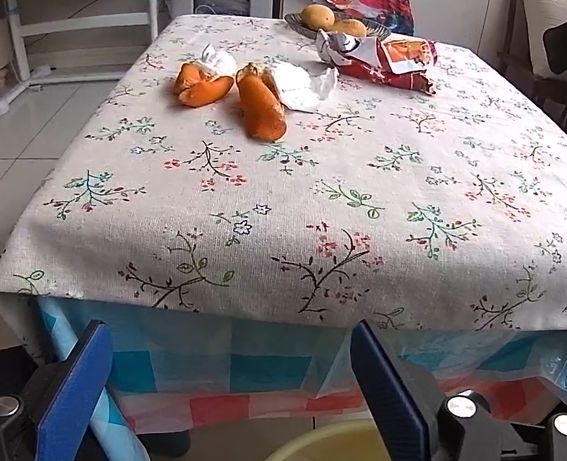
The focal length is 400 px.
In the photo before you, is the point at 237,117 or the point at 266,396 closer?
the point at 237,117

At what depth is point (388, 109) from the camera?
355 millimetres

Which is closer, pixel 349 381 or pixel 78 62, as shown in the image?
pixel 349 381

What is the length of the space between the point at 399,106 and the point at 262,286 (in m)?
0.248

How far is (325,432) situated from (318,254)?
0.178 m

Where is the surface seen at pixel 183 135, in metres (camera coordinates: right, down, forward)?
(-0.070, -0.068, 0.273)

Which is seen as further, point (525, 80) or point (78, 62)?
point (78, 62)

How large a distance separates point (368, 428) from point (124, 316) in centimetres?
21.6

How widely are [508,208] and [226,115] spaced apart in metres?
0.224

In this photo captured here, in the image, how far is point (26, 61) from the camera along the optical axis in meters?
1.291

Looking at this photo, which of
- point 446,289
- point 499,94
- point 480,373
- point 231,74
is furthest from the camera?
point 499,94

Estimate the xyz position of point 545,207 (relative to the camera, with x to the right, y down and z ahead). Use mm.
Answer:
(201, -16, 258)

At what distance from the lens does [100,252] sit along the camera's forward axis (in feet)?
0.640

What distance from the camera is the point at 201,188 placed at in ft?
0.740

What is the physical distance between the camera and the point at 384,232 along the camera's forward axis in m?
0.214

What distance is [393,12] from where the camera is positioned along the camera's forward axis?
120.8cm

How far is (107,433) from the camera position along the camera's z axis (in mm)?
221

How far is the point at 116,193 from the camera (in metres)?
0.212

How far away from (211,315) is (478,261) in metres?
0.154

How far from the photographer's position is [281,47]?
0.463 metres

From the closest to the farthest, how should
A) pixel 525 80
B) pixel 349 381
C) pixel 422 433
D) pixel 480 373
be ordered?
1. pixel 422 433
2. pixel 349 381
3. pixel 480 373
4. pixel 525 80

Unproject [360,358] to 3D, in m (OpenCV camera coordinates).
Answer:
(0.023, 0.036, 0.109)
